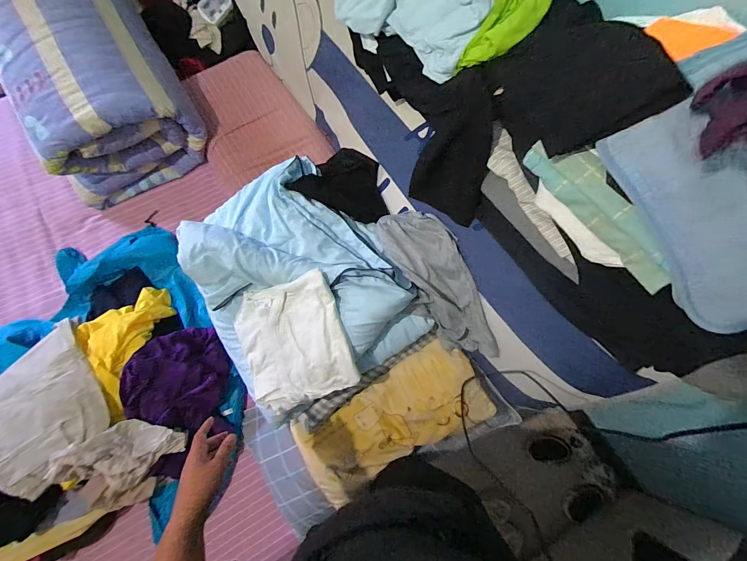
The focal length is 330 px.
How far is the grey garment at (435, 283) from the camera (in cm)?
73.7
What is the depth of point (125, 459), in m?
0.660
